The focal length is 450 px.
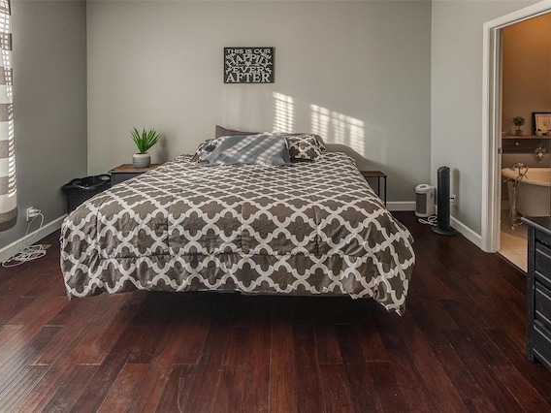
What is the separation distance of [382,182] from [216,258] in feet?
10.3

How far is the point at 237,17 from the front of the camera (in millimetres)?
4786

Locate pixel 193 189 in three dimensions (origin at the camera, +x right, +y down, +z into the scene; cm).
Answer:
(-49, -10, 271)

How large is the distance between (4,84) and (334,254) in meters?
2.55

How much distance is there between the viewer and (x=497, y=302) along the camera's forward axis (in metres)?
2.64

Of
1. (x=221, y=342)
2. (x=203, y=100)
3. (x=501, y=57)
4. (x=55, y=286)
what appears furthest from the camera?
(x=203, y=100)

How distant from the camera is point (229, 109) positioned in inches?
193

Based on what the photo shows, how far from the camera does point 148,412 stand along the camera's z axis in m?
1.67

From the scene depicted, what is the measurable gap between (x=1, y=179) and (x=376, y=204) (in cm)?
256

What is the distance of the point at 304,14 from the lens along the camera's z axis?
4783 millimetres

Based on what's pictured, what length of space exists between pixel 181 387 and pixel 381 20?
4.29 m

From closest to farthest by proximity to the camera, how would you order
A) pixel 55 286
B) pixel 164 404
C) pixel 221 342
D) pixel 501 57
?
pixel 164 404 → pixel 221 342 → pixel 55 286 → pixel 501 57

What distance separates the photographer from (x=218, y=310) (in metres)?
2.58

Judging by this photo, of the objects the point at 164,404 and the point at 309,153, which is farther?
the point at 309,153

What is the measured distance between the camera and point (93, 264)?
7.68ft

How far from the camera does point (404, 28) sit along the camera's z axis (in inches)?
189

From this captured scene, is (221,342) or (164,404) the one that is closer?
(164,404)

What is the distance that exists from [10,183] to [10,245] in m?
0.53

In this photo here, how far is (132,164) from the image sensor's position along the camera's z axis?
4.88 metres

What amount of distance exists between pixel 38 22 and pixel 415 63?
3.68 m

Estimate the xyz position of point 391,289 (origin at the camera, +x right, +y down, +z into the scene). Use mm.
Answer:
(556, 398, 2166)

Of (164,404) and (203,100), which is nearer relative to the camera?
(164,404)

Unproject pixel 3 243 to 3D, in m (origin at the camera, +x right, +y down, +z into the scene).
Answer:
(-2.07, 0.28, 3.41)
